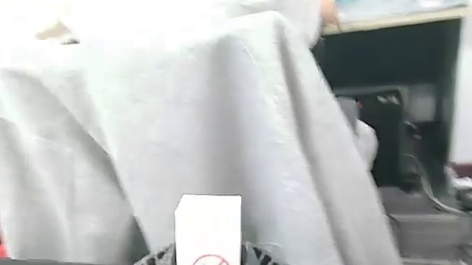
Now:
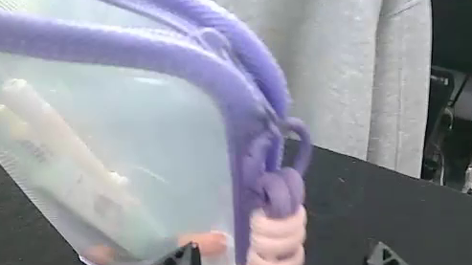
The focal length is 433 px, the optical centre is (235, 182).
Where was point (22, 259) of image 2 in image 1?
out of view
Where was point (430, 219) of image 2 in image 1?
out of view
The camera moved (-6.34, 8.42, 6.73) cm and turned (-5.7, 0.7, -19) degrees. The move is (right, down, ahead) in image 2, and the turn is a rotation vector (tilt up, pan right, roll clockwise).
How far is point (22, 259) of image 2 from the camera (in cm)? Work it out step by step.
In image 1: out of view, so can't triangulate
Depth by eye ≈ 27.6 cm
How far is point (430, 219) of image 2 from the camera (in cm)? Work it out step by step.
In image 1: out of view, so can't triangulate
Depth by eye ≈ 32.6 cm
